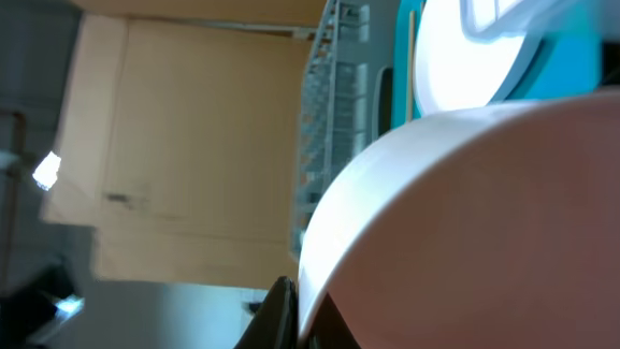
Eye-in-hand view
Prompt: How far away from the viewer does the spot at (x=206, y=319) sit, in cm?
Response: roughly 314.8 cm

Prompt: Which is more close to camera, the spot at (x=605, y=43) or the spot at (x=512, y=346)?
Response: the spot at (x=512, y=346)

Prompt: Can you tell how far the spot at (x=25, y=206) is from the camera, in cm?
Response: roughly 263.3 cm

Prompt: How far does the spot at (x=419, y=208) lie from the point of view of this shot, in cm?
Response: roughly 12.3 cm

